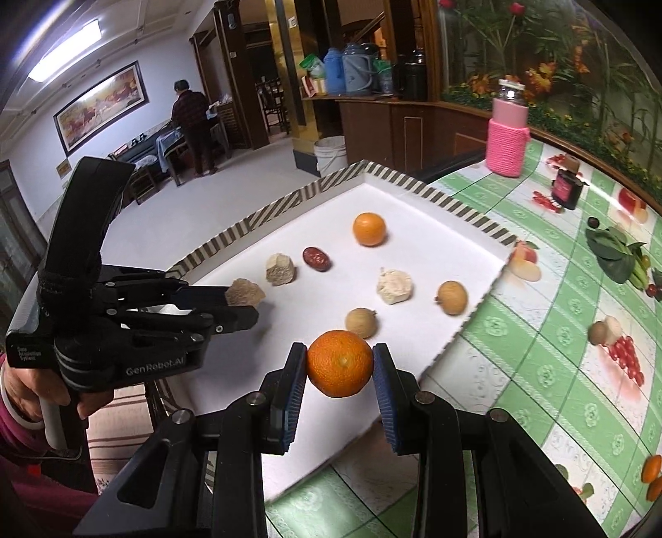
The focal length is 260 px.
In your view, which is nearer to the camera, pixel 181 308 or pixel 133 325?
pixel 133 325

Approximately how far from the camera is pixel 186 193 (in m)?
2.53

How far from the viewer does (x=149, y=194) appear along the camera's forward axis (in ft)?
9.43

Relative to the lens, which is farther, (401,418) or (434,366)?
(434,366)

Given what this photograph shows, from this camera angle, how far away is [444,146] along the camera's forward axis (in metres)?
1.20

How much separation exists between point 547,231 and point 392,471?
0.35 meters

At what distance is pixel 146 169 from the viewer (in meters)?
2.63

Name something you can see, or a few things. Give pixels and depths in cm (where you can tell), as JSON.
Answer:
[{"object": "small brown fruit", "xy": [598, 332]}, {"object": "orange", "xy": [340, 363], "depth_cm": 10.7}]

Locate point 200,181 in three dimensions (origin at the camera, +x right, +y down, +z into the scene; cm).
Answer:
(-175.0, -132.2, 270.9)

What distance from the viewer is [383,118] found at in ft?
3.94

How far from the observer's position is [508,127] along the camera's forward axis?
301 mm

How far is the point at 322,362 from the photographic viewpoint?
0.354 feet

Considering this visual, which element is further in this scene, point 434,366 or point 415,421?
point 434,366

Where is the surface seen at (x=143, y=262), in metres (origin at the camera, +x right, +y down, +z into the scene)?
(-1.679, -0.197, 1.723)

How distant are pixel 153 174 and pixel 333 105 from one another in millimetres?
2948

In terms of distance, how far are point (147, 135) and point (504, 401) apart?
16.944ft

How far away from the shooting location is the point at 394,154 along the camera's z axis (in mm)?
1348

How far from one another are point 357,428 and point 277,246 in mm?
201
